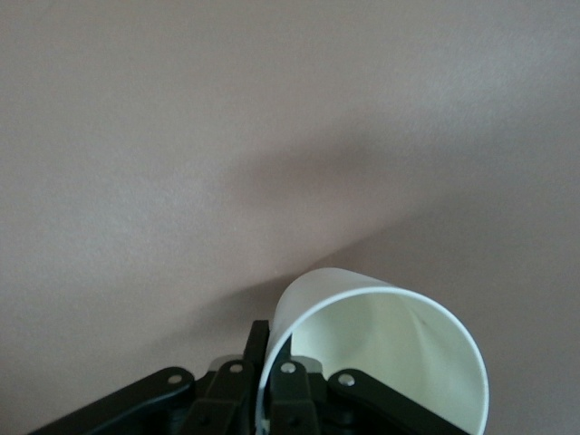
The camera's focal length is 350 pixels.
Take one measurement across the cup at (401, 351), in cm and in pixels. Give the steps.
Real span ≈ 7.9 cm
Endpoints: (267, 351), (479, 351)
Apparent span = 479 - 267 = 212 px
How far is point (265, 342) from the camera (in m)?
0.14
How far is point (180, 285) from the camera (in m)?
0.21
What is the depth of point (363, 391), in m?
0.10
